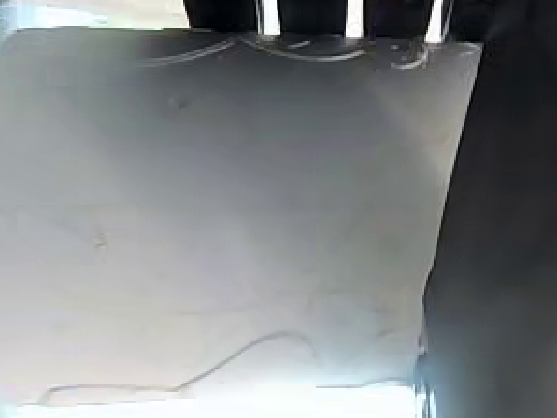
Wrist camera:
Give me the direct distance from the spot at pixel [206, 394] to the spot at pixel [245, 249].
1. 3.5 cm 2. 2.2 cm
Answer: 2
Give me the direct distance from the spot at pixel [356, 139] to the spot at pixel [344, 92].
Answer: 0.7 cm
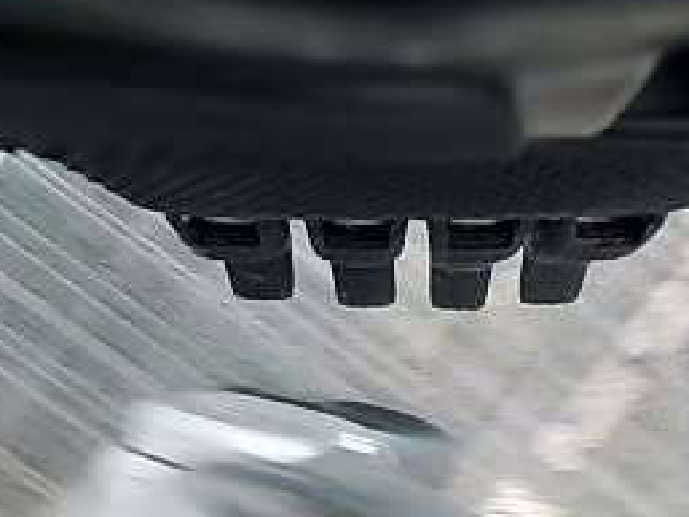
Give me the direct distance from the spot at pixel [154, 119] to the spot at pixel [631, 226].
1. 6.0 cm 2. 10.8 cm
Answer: 1
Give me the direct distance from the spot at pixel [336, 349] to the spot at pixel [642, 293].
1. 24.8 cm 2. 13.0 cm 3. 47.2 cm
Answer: 1
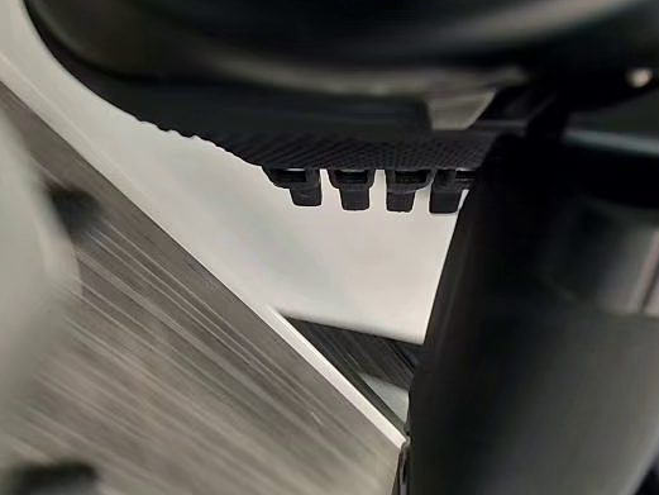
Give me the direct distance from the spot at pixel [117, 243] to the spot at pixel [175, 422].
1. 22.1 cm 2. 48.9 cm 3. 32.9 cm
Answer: 3
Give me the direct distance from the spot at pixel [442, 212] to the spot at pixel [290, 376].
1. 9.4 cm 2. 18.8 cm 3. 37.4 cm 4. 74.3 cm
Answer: 4
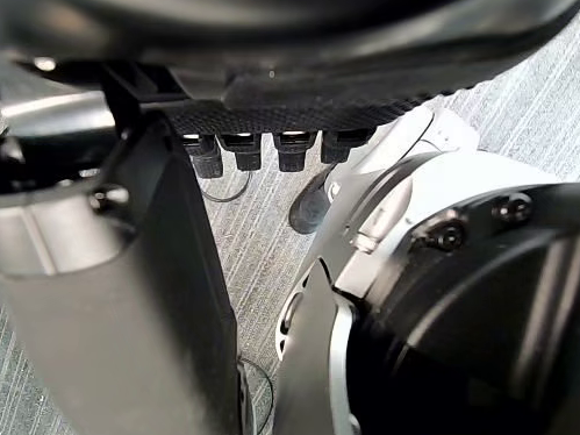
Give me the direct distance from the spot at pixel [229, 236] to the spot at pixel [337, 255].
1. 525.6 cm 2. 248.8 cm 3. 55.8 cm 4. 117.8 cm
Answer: 3
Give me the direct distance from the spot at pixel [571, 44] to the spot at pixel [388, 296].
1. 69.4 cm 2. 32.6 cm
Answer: 1
